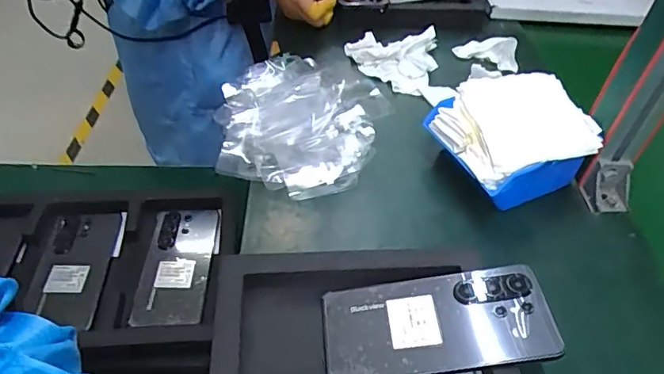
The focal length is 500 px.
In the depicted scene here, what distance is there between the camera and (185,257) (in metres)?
0.609

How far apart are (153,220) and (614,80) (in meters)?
0.554

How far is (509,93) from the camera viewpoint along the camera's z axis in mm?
517

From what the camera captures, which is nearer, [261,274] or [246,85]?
[261,274]

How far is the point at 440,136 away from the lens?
519mm

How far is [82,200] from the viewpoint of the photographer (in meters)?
0.646

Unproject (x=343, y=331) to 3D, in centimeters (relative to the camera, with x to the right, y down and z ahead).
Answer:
(0.9, 11.0, 37.7)

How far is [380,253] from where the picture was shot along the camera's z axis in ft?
1.398

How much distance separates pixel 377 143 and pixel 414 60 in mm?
178

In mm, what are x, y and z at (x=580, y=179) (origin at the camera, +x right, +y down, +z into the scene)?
(262, -8, 522)

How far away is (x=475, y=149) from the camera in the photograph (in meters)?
0.492

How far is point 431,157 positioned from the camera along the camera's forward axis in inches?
22.39

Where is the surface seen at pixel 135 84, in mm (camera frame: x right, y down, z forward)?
(-402, -209, 1012)

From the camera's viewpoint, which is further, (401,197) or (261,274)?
(401,197)

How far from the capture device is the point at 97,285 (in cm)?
58.8

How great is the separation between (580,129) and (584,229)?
10.2 centimetres

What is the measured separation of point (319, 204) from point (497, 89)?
223 mm

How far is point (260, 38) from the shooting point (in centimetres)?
84.0

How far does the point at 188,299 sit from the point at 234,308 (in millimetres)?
192

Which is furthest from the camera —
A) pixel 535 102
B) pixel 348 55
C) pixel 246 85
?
pixel 348 55

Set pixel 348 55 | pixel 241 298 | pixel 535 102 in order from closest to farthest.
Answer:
1. pixel 241 298
2. pixel 535 102
3. pixel 348 55

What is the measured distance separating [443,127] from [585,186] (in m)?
0.163

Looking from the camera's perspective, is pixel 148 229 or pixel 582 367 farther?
pixel 148 229
